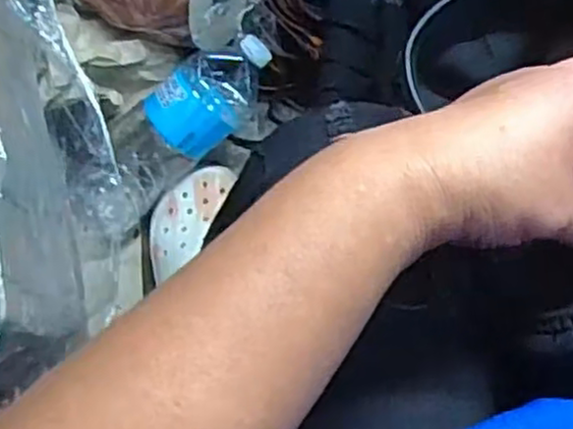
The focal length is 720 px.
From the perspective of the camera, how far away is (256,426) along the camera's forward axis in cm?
21.4

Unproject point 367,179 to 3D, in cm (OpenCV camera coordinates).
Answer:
(2.7, -1.2, 23.7)

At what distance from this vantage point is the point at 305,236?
0.228m

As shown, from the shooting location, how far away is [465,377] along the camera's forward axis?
31.3 centimetres

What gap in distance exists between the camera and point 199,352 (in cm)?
21.1

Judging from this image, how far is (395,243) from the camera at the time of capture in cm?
23.7

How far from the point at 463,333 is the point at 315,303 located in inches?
4.80

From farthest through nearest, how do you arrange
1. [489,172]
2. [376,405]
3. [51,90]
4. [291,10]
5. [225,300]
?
[291,10], [51,90], [376,405], [489,172], [225,300]

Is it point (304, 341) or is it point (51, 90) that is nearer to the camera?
point (304, 341)

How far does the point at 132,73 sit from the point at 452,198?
54.0 cm

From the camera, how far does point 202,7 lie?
66.8 centimetres

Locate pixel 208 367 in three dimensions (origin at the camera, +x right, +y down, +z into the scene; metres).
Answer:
(-0.022, 0.044, 0.210)

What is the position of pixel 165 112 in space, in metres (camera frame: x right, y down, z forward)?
(-0.112, -0.096, 0.705)

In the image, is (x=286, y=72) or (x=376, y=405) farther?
(x=286, y=72)

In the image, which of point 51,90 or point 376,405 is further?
point 51,90

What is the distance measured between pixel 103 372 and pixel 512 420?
15.9cm

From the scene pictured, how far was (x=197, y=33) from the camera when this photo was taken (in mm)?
688

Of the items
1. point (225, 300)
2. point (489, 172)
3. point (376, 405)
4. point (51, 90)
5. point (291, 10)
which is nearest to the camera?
point (225, 300)

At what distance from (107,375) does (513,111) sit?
0.526ft

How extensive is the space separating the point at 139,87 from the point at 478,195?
1.796 ft

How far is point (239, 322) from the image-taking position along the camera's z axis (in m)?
0.216

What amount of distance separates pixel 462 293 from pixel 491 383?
43 millimetres

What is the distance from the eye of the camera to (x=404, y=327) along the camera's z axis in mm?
311
